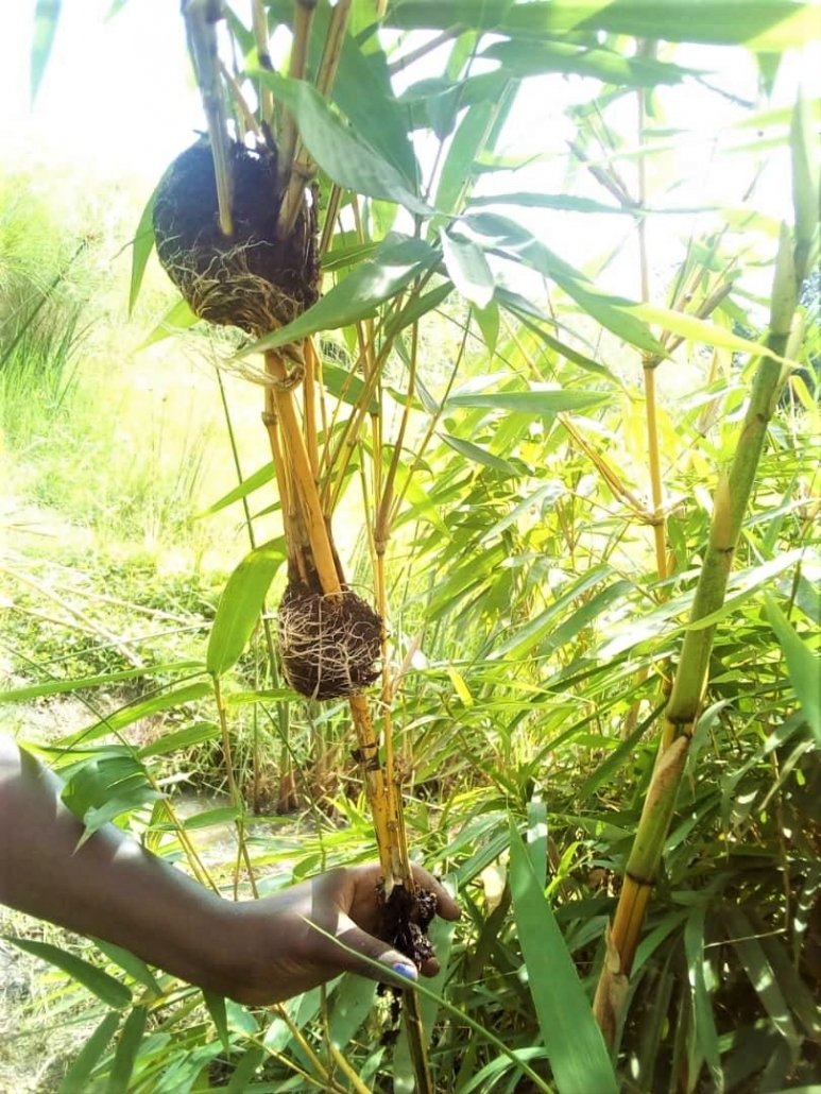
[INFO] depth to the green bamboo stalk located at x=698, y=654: 0.94 meters
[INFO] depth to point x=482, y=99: 0.91 meters
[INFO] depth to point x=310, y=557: 0.98 meters
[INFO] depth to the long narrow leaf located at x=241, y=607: 1.09 meters
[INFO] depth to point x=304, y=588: 0.98 meters
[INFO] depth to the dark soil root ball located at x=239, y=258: 0.85 meters
